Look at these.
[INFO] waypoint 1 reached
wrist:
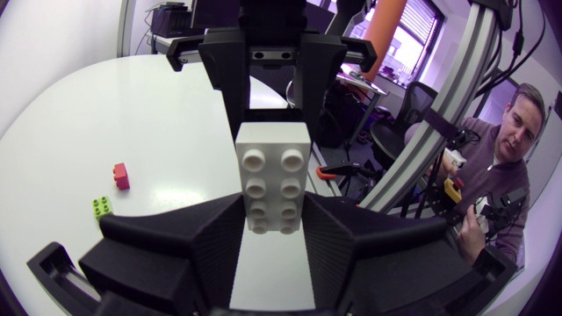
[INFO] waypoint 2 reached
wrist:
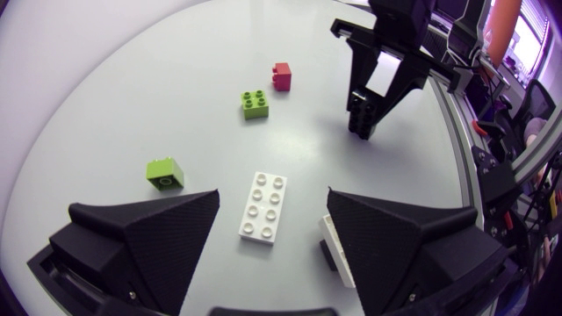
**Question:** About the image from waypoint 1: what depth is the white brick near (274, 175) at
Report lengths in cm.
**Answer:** It's 8.8 centimeters away.

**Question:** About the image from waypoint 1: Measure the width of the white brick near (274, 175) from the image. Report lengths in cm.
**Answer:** It's about 3.0 centimeters across.

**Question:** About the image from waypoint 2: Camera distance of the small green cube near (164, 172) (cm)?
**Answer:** That's 17.2 centimeters.

